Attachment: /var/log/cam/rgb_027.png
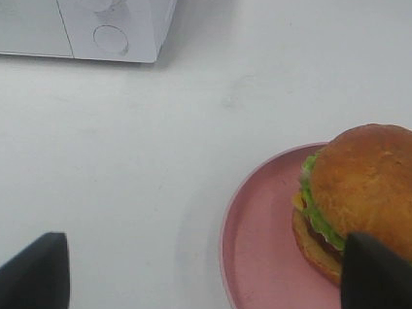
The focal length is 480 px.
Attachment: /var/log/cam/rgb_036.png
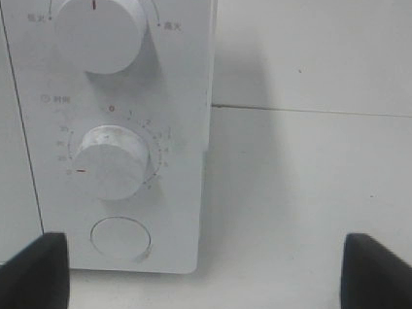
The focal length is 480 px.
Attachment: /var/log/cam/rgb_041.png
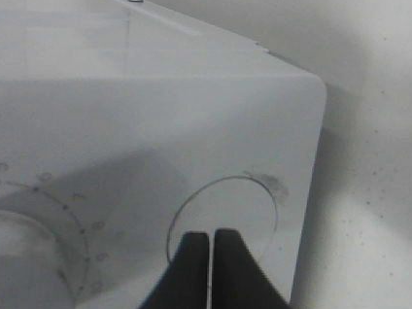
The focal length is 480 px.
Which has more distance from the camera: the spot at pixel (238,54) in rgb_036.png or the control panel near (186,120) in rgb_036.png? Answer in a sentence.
I'd go with the spot at pixel (238,54) in rgb_036.png.

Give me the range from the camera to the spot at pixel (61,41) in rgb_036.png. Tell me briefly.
Depth: 20.7 centimeters.

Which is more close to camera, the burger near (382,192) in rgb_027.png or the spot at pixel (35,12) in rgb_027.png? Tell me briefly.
The burger near (382,192) in rgb_027.png.

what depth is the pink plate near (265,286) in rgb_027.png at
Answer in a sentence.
It's about 36.6 centimeters away.

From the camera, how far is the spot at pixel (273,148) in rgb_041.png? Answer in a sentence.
I'd say 13.6 centimeters.

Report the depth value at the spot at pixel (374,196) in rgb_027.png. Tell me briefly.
Depth: 29.7 centimeters.

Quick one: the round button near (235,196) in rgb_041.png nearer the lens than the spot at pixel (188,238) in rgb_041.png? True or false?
false

